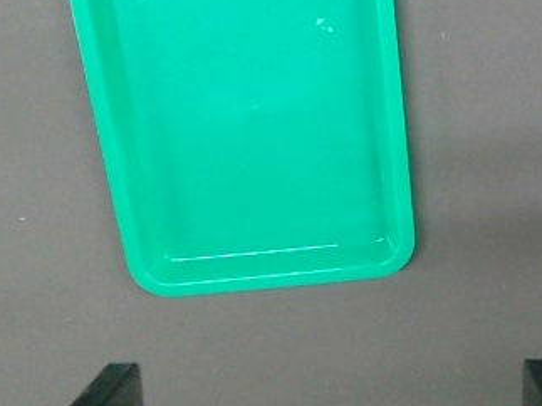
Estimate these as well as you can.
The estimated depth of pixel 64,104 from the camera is 61.1cm.
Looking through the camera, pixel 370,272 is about 59.4cm away.
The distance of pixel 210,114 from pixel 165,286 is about 16.4cm.
